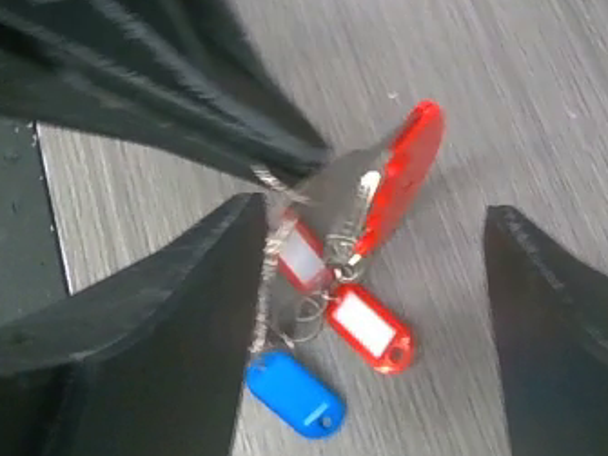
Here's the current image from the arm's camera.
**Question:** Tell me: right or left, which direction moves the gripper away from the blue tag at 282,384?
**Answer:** right

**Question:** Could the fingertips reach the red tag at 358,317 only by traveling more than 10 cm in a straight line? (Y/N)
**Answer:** Y

